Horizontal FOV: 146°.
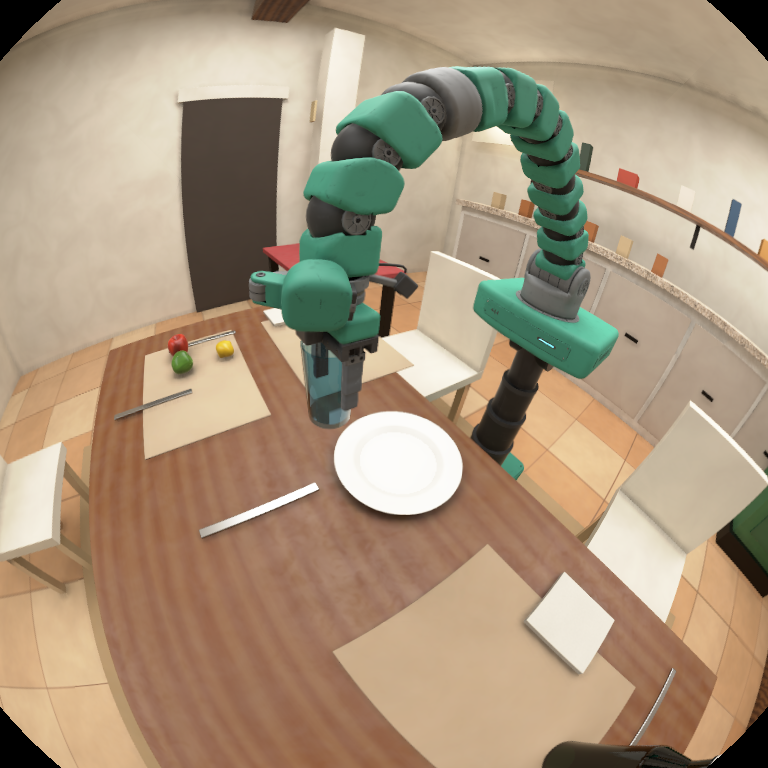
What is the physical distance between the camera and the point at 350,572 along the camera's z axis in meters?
0.414

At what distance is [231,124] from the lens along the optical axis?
5.483 feet

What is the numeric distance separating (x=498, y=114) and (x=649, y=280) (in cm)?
216.1

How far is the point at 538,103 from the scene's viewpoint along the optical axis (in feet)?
0.799

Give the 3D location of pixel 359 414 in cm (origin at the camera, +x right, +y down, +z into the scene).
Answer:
(-5.7, 7.1, 70.0)

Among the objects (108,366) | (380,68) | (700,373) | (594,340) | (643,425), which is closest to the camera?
(594,340)

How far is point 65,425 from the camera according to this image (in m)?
1.243

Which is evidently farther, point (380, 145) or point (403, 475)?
point (403, 475)

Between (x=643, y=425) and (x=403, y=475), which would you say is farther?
(x=643, y=425)

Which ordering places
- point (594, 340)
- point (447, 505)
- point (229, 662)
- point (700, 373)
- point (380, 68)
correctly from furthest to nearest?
1. point (380, 68)
2. point (700, 373)
3. point (594, 340)
4. point (447, 505)
5. point (229, 662)

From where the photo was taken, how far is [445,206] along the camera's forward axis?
3.610 m

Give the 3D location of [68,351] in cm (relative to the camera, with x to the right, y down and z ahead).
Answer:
(-309.9, -31.9, 179.3)

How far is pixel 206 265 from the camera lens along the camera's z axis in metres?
2.354

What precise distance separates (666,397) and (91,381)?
4468 mm

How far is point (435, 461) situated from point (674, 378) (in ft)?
7.289

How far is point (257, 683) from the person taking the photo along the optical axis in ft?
0.803

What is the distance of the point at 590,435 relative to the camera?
179.1 centimetres

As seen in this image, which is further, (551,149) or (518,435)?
(518,435)

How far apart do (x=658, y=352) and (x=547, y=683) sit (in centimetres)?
230.9

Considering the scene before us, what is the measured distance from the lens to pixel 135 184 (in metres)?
1.516

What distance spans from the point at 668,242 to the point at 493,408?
2744mm

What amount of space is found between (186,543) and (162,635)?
0.577 feet

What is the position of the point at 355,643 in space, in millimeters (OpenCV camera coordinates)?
(-41, 371, 319)
